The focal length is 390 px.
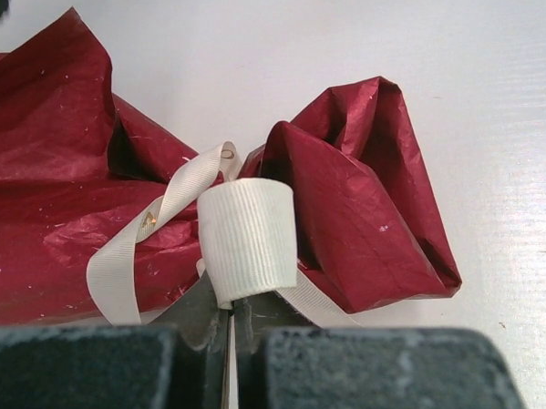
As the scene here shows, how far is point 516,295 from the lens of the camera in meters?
0.200

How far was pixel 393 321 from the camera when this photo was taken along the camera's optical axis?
0.206 metres

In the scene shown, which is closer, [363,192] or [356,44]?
[363,192]

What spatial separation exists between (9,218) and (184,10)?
9.50 inches

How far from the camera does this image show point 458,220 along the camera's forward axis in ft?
0.721

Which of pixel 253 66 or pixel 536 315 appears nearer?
pixel 536 315

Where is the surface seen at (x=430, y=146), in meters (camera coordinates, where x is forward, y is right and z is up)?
(0.241, 0.093, 0.034)

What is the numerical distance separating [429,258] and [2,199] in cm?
21.7

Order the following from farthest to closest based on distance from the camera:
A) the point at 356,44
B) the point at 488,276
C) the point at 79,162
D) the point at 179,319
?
1. the point at 356,44
2. the point at 79,162
3. the point at 488,276
4. the point at 179,319

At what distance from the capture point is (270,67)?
0.958 feet

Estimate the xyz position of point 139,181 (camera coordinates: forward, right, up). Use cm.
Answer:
(21.6, -7.6, 1.3)

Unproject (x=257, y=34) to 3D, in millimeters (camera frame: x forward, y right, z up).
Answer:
(309, -13, 134)

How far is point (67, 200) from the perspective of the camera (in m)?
0.200

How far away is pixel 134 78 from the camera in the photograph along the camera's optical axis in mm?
320

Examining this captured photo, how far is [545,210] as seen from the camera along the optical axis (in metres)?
0.213

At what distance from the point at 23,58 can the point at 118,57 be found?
156 mm

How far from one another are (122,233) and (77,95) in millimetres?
108

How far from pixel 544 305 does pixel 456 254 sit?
43mm

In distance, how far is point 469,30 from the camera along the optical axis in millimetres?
269

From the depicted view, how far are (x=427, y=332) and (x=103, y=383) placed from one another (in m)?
0.028

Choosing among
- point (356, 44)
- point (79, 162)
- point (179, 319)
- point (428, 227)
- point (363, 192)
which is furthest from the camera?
point (356, 44)

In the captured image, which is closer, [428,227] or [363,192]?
[363,192]

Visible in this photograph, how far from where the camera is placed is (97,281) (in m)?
0.179
